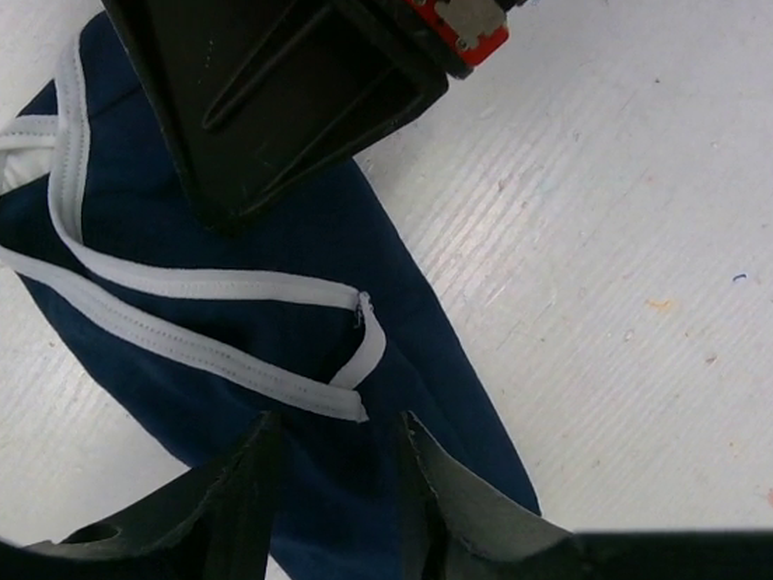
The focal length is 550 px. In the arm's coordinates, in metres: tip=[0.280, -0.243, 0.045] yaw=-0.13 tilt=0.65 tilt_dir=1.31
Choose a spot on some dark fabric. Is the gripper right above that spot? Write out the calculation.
Dark fabric: at (336, 545)
Going straight down, the gripper lands at: (336, 403)
Error right in the picture ≈ 0.000 m
Error up in the picture ≈ -0.047 m
Picture right, in the arm's axes = (cos(yaw), sin(yaw)) = (cos(-0.13), sin(-0.13)) = (0.992, -0.130)
Picture up, in the arm's axes = (-sin(yaw), cos(yaw)) = (0.130, 0.992)
Move = error right · picture right + error up · picture up = 0.000 · (0.992, -0.130) + (-0.047) · (0.130, 0.992) = (-0.006, -0.047) m
Goal = tip + move = (0.280, -0.243) + (-0.006, -0.047) = (0.274, -0.290) m
Length of the move = √((-0.006)² + (-0.047)²) = 0.047 m
Lined up (within 0.02 m)? 0.047 ≥ 0.02, so no
